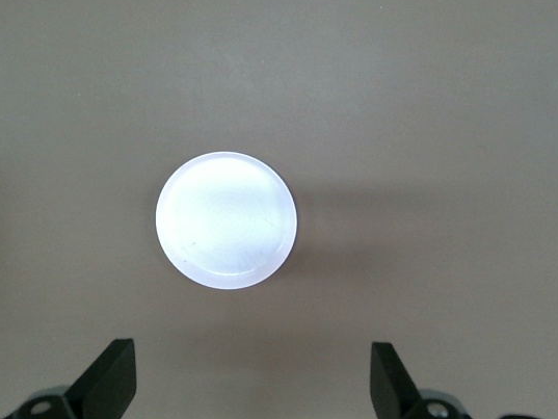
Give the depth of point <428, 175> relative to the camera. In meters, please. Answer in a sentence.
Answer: The camera is separated from point <428, 175> by 0.522 metres.
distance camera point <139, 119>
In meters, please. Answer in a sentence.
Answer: Looking through the camera, point <139, 119> is about 0.519 metres away.
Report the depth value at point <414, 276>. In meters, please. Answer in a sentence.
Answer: Point <414, 276> sits 0.549 metres from the camera.
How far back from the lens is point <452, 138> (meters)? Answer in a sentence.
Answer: The z-distance from the camera to point <452, 138> is 0.513 metres.
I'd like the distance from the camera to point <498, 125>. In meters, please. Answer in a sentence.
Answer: Along the camera's viewing axis, point <498, 125> is 0.508 metres out.
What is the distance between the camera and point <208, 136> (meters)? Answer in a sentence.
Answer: The z-distance from the camera to point <208, 136> is 0.521 metres.
